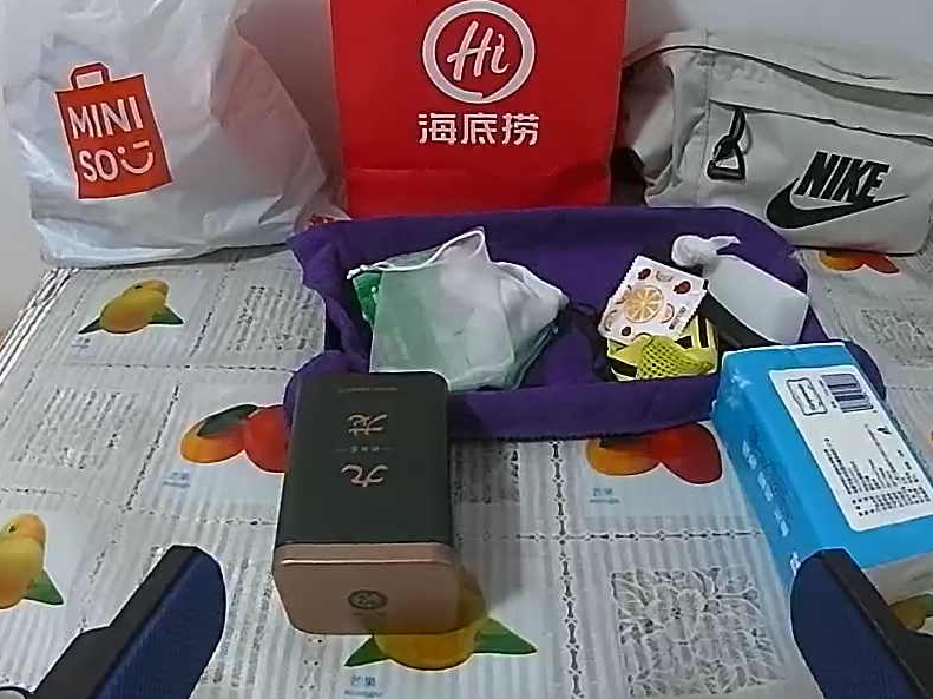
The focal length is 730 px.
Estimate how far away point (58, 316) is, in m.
0.494
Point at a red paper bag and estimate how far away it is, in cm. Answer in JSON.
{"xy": [480, 54], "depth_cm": 52.1}
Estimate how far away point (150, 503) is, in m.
0.370
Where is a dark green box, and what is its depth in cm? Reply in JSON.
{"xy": [368, 496], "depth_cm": 31.3}
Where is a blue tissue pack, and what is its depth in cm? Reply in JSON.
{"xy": [834, 467], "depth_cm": 34.2}
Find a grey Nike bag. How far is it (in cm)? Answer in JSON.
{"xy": [805, 155], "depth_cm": 56.5}
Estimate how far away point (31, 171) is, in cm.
47.6
